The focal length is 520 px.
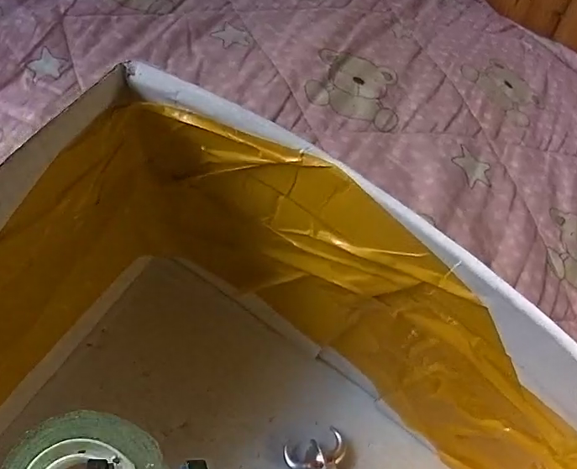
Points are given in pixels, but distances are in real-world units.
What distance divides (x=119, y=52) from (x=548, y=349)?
0.298m

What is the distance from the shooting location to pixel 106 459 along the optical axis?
105mm

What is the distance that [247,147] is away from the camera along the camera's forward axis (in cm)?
14.4

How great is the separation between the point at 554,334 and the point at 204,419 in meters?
0.148

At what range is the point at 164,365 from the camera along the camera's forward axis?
0.217 metres

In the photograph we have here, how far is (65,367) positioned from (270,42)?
0.810 ft

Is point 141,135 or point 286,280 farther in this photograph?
point 286,280

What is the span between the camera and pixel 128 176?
177 mm

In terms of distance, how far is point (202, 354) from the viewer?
0.223 m

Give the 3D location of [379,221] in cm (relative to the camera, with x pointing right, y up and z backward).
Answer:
(2.4, 0.4, -13.8)

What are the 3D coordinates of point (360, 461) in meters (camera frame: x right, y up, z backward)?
(0.036, -0.096, -0.212)

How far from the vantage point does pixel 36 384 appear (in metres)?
0.197

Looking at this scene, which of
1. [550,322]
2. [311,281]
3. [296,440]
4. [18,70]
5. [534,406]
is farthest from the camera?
[18,70]

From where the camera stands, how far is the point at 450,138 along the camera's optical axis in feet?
1.051

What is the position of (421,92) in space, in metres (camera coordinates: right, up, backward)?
(0.093, 0.097, -0.336)

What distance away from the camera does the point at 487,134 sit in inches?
13.04

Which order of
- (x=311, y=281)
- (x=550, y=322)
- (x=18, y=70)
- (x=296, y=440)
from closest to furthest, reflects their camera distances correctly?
(x=550, y=322)
(x=311, y=281)
(x=296, y=440)
(x=18, y=70)

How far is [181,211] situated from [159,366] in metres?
0.071

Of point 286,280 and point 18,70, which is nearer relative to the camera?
point 286,280

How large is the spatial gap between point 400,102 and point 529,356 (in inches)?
8.82

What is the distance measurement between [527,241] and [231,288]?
184 mm

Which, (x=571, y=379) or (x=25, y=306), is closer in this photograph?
(x=571, y=379)

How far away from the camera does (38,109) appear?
28.6 cm
